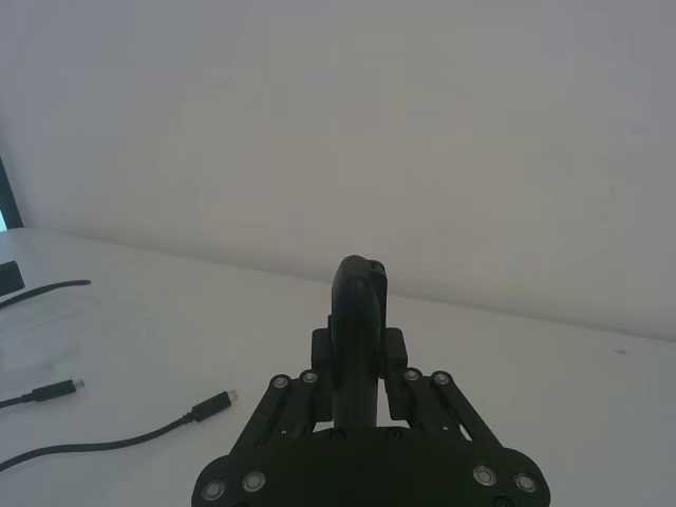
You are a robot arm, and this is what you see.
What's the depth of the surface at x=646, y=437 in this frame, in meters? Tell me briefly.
In this image, the depth of the surface at x=646, y=437 is roughly 0.327 m.

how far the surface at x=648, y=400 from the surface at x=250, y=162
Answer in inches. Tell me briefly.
The 3D distance between the surface at x=648, y=400 and the surface at x=250, y=162 comes to 19.9 in.

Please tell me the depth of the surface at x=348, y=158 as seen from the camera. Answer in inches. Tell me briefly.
The surface at x=348, y=158 appears at a camera distance of 20.2 in.

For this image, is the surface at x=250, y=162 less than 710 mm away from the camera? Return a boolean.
true

